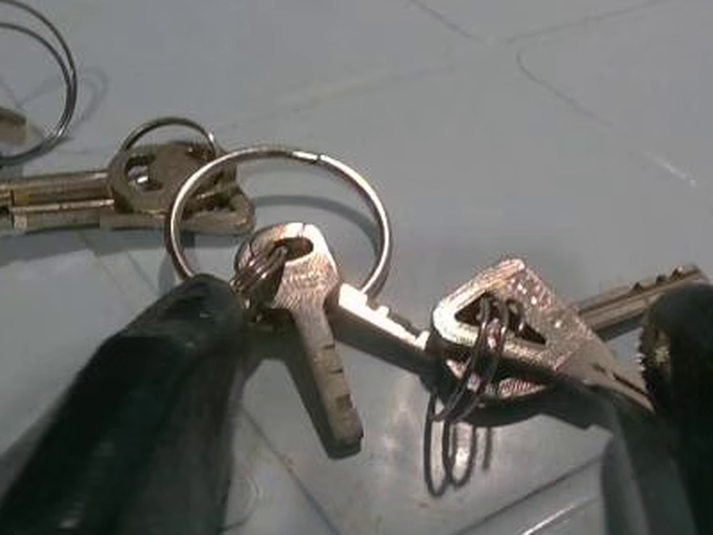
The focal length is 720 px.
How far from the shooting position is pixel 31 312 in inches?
4.64

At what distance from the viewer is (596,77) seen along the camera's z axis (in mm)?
168

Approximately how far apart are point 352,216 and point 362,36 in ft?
0.210

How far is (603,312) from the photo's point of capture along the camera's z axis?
116 millimetres

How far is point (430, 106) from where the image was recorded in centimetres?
15.8

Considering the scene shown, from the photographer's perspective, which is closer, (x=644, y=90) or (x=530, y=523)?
(x=530, y=523)

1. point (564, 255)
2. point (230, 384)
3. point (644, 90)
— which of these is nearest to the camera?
point (230, 384)

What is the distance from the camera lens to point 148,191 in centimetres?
12.8

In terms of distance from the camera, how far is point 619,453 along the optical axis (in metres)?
0.103

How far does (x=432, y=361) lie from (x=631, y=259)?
42 millimetres

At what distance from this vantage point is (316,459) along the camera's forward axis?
0.102 metres

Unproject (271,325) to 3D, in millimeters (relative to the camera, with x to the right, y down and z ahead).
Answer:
(-14, 9, 116)

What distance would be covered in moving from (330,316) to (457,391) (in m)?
0.024

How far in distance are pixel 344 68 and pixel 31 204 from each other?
0.076m

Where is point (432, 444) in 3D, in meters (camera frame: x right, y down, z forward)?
(0.011, 0.026, 0.104)

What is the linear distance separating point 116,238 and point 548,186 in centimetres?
8.1

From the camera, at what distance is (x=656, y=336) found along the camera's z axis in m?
0.100

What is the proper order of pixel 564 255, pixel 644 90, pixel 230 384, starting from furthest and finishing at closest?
pixel 644 90 → pixel 564 255 → pixel 230 384

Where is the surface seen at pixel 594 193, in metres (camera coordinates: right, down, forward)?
(0.046, -0.014, 0.139)

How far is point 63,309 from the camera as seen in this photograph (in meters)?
0.119

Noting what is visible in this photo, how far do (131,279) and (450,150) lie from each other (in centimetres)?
6.6

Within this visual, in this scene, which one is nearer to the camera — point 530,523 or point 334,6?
point 530,523
